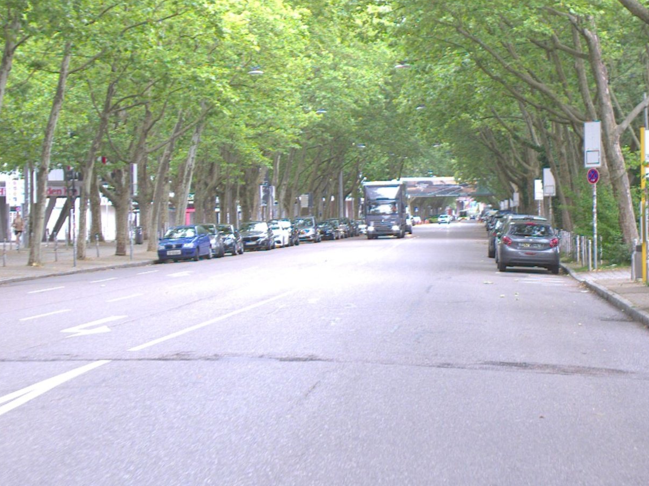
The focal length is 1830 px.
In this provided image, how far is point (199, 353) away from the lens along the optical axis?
761 inches

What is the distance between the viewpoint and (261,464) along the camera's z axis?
35.8ft

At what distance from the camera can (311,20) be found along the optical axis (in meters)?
77.3

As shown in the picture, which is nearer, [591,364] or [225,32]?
[591,364]

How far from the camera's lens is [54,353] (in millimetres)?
19632

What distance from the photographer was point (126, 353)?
19295 mm

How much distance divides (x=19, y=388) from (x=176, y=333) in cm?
733

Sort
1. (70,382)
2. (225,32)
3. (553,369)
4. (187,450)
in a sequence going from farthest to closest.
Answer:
(225,32) > (553,369) > (70,382) > (187,450)

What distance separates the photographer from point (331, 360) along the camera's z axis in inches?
723

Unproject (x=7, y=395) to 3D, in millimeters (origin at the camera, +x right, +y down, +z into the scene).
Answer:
(-2556, 1224, 14765)

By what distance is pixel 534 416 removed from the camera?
45.8 feet

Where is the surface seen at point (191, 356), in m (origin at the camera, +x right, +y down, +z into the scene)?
(-1.35, 1.15, 18.65)

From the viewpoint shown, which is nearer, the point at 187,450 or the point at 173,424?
the point at 187,450

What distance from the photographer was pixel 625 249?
50.6 meters

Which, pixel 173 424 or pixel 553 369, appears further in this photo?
pixel 553 369

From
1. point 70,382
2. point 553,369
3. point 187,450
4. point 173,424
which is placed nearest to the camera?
point 187,450

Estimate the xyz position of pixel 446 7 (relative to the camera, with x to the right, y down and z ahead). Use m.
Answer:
(3.96, -7.64, 59.78)

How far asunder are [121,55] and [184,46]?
3.06 meters

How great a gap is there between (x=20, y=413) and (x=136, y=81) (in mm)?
52429

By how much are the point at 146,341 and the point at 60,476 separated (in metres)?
11.1

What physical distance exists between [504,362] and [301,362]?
2.24 meters

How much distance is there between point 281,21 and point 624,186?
65.3 ft

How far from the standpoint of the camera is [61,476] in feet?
33.7
